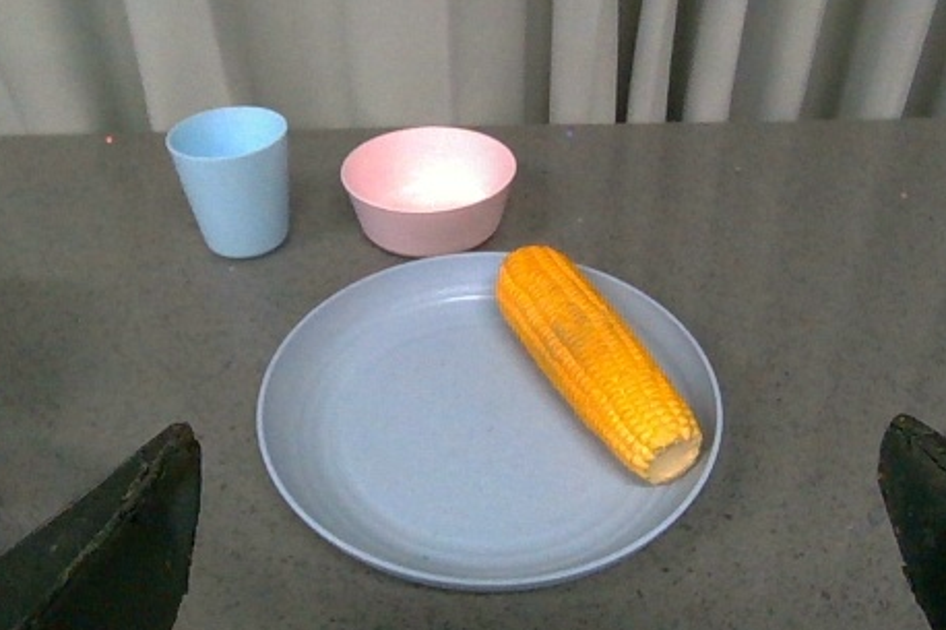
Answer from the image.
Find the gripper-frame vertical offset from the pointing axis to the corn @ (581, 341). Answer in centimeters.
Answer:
It's 17.0 centimeters down in the gripper's frame.
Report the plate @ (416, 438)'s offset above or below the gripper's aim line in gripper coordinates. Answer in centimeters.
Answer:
The gripper should go 21.3 centimeters down.
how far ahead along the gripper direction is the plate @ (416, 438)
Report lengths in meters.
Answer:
0.233 meters from the fingertips.
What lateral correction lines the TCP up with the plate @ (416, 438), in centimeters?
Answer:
Approximately 3.5 centimeters left.
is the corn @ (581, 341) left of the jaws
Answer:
No.
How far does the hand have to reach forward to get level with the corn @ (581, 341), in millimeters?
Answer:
256 millimeters forward.
